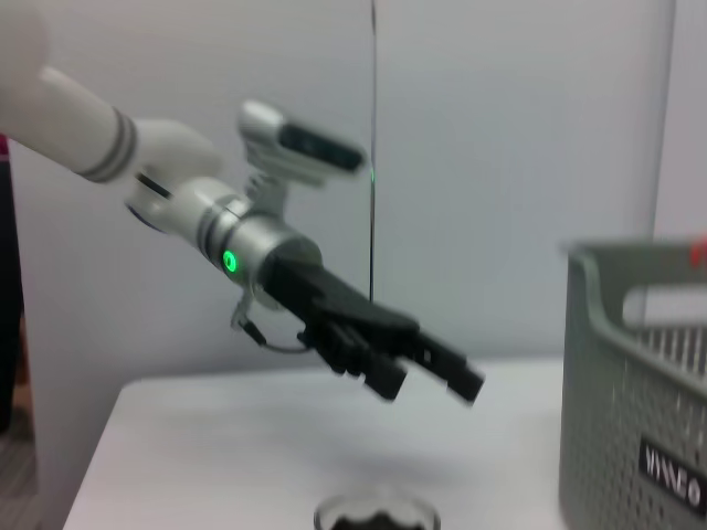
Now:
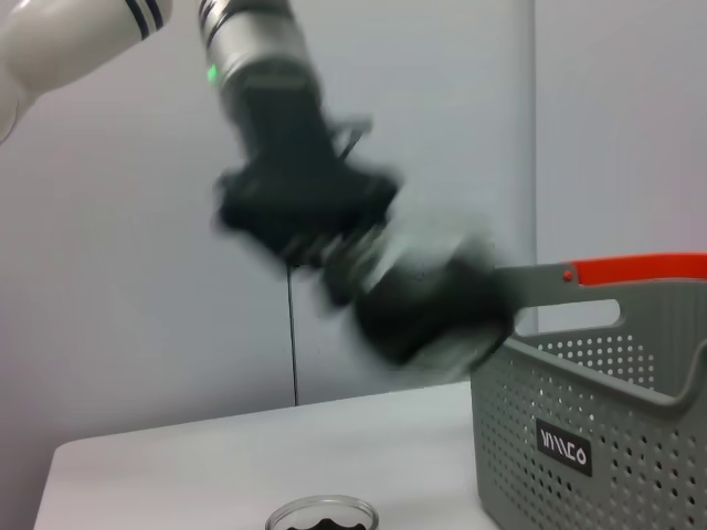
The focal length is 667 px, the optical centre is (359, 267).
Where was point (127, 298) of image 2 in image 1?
hidden
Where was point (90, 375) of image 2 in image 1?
[163, 318]
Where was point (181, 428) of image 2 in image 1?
[248, 383]
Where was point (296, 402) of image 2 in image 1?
hidden
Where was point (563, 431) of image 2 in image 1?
[677, 459]
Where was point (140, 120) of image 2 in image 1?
[227, 56]
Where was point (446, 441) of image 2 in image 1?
[527, 430]
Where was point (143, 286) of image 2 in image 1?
hidden
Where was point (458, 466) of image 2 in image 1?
[539, 462]
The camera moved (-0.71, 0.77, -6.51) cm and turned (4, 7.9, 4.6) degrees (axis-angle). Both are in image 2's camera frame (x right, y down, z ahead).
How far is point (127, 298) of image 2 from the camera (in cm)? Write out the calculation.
Match in image 1: hidden, so can't triangulate
Estimated depth ≈ 84.3 cm
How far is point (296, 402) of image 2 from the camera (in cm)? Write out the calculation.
Match in image 1: hidden, so can't triangulate
Estimated depth ≈ 93.3 cm
